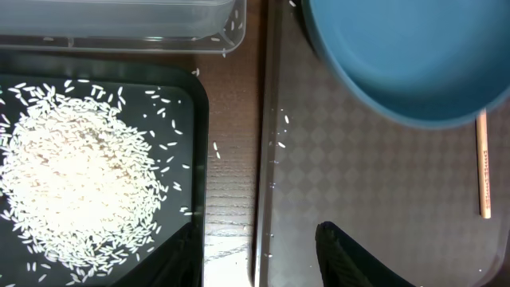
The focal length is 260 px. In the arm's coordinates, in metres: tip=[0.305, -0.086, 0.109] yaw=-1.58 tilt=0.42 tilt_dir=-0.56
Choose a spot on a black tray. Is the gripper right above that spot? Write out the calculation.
Black tray: pixel (34, 68)
Spot straight below the gripper: (222, 170)
Error right in the picture ~ -0.126 m
Error up in the picture ~ 0.075 m
Picture right, in the arm's axes = (cos(yaw), sin(yaw)) = (cos(-1.58), sin(-1.58)) = (-0.009, -1.000)
Picture up, in the arm's axes = (-sin(yaw), cos(yaw)) = (1.000, -0.009)
Move = error right * picture right + error up * picture up = -0.126 * (-0.009, -1.000) + 0.075 * (1.000, -0.009) = (0.076, 0.125) m
Goal = tip + move = (0.305, -0.086) + (0.076, 0.125) = (0.381, 0.039) m
Distance to move = sqrt(0.076**2 + 0.125**2) = 0.146 m
Lined up (within 0.02 m)? 0.146 >= 0.02, so no
